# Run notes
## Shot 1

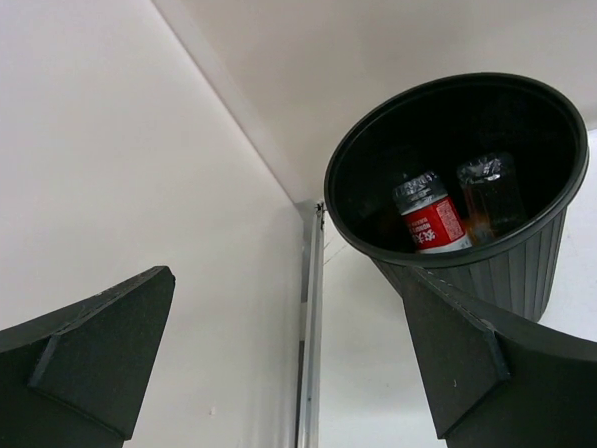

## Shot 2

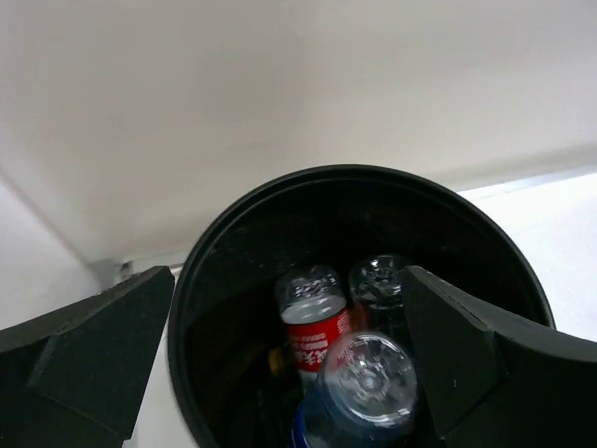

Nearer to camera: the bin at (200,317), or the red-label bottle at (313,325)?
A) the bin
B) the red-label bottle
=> A)
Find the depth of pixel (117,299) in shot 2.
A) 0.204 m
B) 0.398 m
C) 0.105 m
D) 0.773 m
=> C)
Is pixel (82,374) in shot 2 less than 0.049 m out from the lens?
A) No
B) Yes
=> A)
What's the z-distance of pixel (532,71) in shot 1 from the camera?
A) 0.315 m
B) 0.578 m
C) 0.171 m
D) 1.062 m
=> B)
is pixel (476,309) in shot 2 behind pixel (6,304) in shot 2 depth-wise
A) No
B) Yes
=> A)
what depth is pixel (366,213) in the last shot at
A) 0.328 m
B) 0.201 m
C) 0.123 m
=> A)
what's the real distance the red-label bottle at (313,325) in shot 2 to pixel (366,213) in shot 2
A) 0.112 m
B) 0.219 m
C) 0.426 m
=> A)
